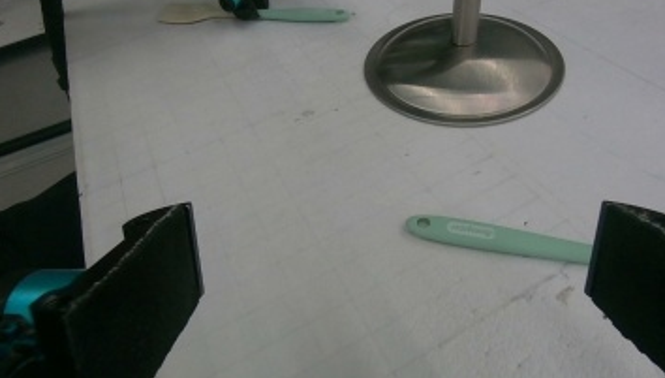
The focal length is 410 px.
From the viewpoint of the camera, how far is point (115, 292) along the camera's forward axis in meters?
0.063

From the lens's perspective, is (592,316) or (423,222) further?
(423,222)

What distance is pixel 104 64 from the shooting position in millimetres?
389

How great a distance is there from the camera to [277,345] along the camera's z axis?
190mm

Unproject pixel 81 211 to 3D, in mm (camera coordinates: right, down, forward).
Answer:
(-160, 15, 266)

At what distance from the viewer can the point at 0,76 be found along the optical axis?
172.7 centimetres

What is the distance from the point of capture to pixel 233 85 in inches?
13.24

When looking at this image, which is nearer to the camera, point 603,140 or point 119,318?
point 119,318

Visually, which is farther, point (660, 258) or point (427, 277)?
point (427, 277)

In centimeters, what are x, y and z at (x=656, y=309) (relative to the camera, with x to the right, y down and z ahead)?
(5.9, 2.2, 7.1)

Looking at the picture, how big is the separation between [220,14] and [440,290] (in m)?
0.360

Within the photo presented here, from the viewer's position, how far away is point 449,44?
30.7 cm

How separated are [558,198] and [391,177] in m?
0.094

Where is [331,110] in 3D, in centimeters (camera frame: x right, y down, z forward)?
(0.0, -5.7, 29.8)

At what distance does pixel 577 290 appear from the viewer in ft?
0.606

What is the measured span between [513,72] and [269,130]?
178mm

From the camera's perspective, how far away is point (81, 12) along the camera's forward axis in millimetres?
475

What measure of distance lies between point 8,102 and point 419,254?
189.0 centimetres

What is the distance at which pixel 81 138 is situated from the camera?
31.8 cm

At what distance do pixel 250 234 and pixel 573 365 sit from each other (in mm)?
171

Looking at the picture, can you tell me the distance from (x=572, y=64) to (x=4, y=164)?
1608mm

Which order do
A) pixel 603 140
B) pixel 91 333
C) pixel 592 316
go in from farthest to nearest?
pixel 603 140, pixel 592 316, pixel 91 333

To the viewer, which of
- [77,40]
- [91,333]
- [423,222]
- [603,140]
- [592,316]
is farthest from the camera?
[77,40]
